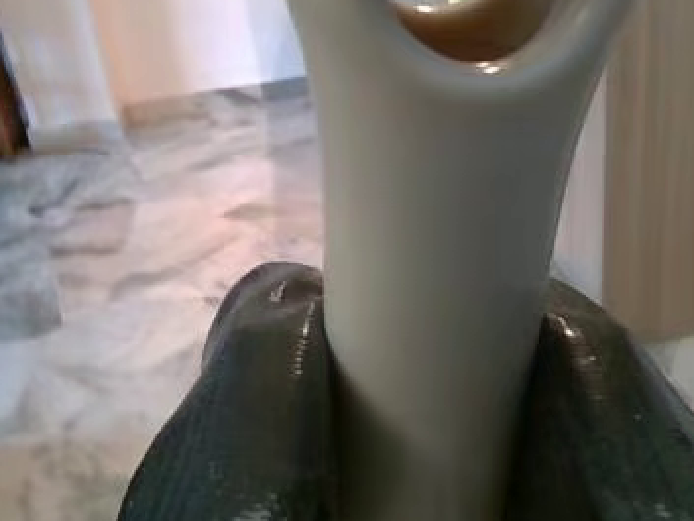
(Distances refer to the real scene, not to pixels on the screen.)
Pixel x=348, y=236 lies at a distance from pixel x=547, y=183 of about 17 mm.
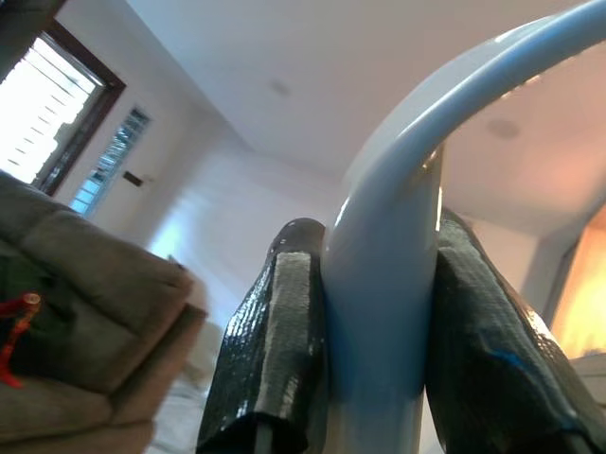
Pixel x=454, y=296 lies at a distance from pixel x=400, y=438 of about 36 mm.
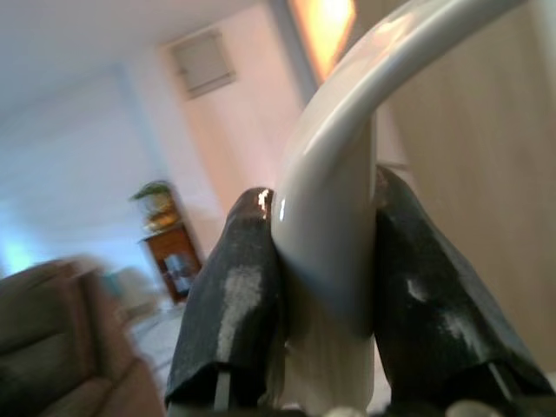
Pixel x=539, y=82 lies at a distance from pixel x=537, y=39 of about 107 mm.
